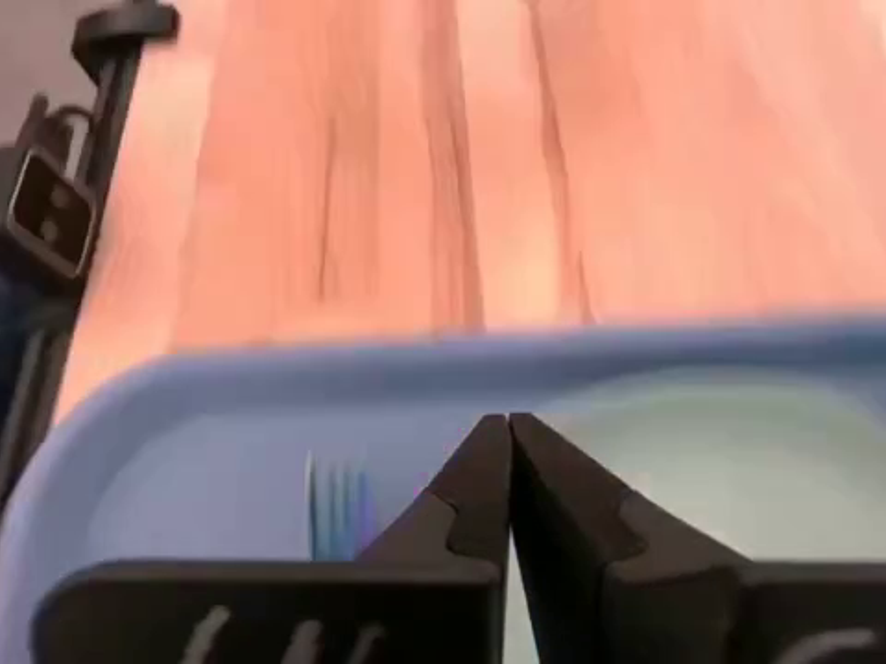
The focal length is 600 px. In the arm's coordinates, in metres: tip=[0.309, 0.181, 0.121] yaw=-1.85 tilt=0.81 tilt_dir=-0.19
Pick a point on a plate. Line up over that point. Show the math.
Plate: at (739, 460)
Going straight down, the gripper lands at: (505, 527)
Gap right in the picture: about 0.087 m
Gap up in the picture: about 0.023 m
Picture right, in the arm's axes = (cos(yaw), sin(yaw)) = (cos(-1.85), sin(-1.85)) = (-0.276, -0.961)
Picture up, in the arm's axes = (-sin(yaw), cos(yaw)) = (0.961, -0.276)
Move = gap right * picture right + gap up * picture up = 0.087 * (-0.276, -0.961) + 0.023 * (0.961, -0.276) = (-0.002, -0.090) m
Target = tip + move = (0.309, 0.181) + (-0.002, -0.090) = (0.307, 0.091) m
Length of the move = sqrt((-0.002)^2 + (-0.090)^2) = 0.090 m
Lined up to begin with (within 0.02 m)? 0.090 >= 0.02, so no
